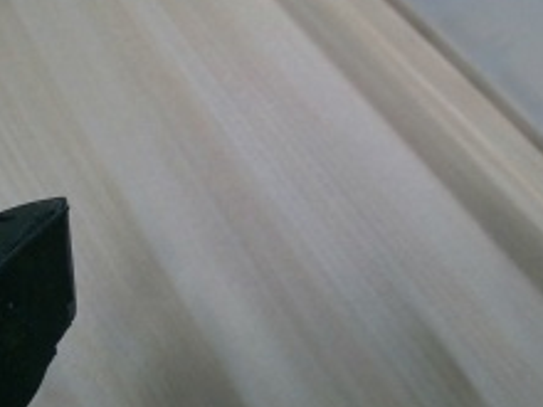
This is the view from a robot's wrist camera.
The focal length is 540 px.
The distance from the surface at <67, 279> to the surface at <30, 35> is 0.108 metres.
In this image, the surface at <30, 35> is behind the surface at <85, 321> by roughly 0.040 metres.
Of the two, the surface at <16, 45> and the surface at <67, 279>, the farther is the surface at <16, 45>.
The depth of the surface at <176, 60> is 0.161 metres.
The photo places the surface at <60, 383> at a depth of 0.117 metres.
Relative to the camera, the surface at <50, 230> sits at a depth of 0.081 metres.
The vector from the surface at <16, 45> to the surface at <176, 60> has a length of 0.050 metres.
